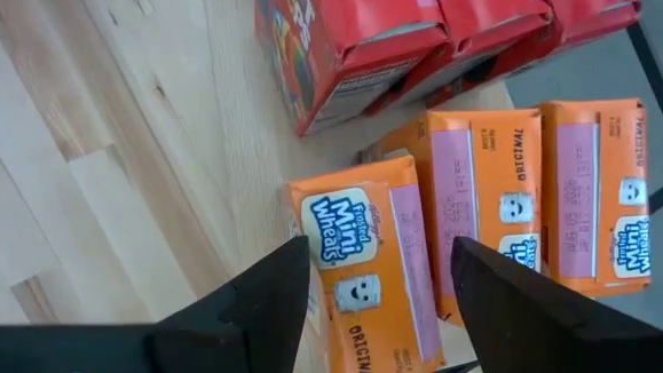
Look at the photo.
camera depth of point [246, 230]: 8.9 in
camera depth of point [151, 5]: 14.1 in
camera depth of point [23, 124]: 13.3 in
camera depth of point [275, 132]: 9.0 in
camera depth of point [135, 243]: 13.8 in
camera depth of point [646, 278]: 5.1 in
